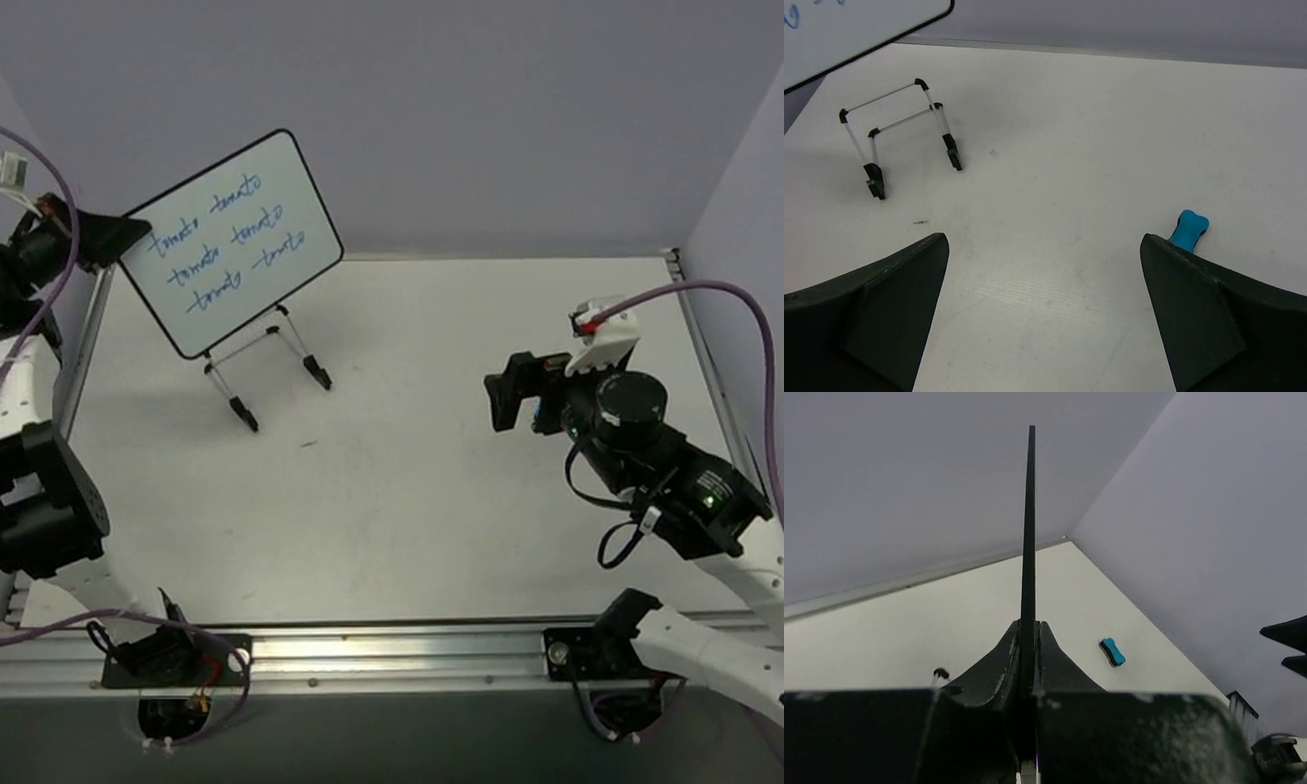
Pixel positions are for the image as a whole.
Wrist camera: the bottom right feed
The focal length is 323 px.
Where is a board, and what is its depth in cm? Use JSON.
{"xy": [1058, 588], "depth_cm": 87.7}
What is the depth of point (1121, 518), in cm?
103.7
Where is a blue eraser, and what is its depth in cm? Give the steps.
Pixel: (1112, 652)
Endpoints: (1104, 639), (1120, 665)
Size in the image = √((1120 - 1104)² + (665 - 639)²) = 31 px
Physical size ≈ 7.3 cm
Distance from the camera = focal length · physical size / size in the image = 323 · 7.3 / 31 = 76.1 cm
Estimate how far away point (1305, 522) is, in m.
0.78
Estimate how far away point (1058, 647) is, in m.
0.11
